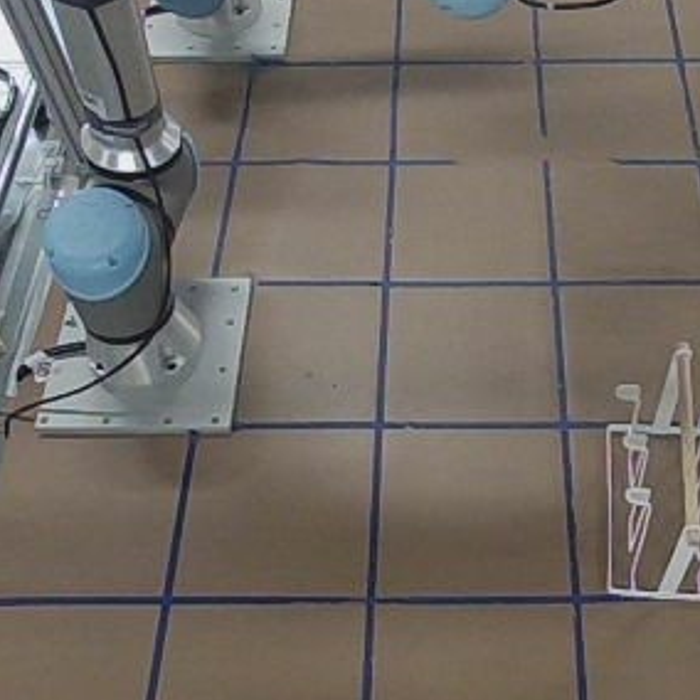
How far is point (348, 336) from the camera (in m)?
1.256
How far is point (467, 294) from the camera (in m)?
1.293
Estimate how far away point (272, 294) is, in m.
1.295
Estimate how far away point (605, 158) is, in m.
1.424
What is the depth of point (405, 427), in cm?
118.1
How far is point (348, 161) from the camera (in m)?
1.423
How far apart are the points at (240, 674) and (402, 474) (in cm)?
31.0
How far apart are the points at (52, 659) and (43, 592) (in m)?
0.085
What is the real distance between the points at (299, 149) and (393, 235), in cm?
24.2
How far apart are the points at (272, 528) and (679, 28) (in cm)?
113.2
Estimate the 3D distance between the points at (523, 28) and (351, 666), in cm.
115.3
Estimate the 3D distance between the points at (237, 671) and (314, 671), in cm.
8.7
